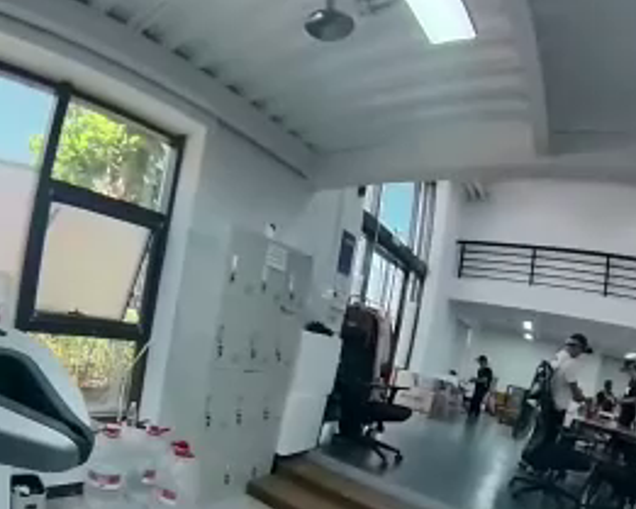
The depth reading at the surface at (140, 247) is 4.1 m.
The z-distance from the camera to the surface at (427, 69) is 3.9 m.
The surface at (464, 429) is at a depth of 8.7 m.
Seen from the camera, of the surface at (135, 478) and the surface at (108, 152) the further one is the surface at (108, 152).
